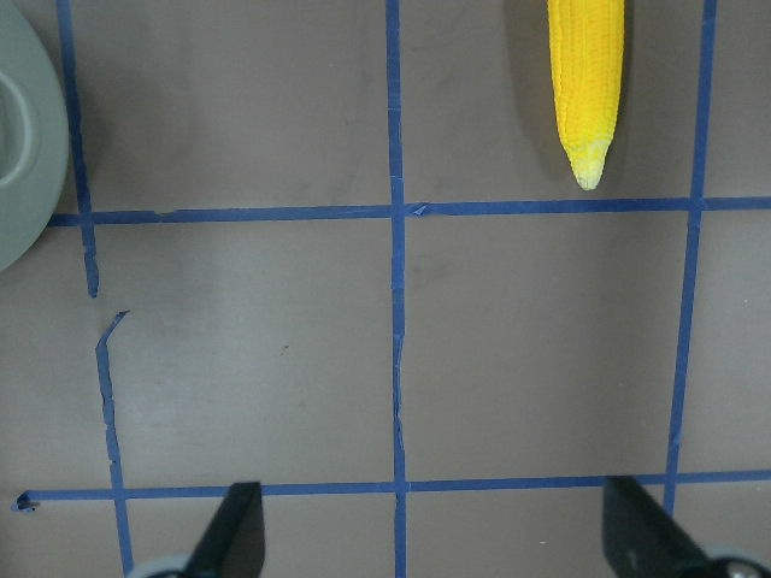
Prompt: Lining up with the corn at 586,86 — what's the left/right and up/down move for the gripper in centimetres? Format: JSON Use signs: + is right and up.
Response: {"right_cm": 12.1, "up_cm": 17.4}

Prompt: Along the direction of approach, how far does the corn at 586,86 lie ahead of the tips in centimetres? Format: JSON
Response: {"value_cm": 24.2}

